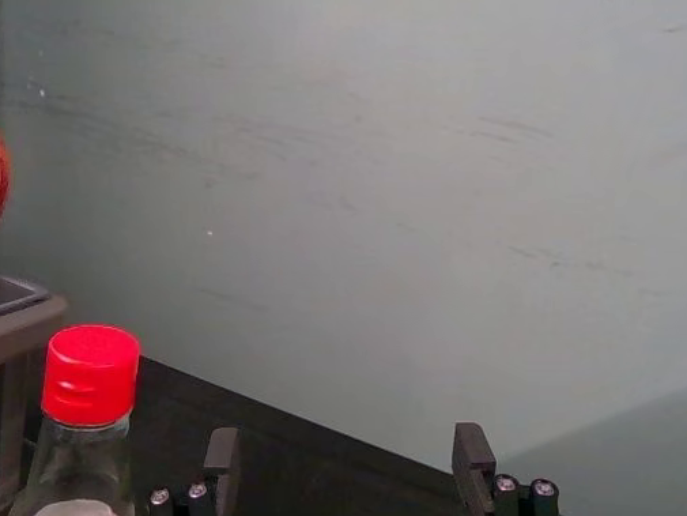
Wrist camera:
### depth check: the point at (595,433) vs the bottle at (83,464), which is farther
The point at (595,433).

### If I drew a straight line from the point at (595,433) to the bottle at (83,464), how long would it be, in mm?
700 mm.

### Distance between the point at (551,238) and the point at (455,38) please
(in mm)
271 mm.

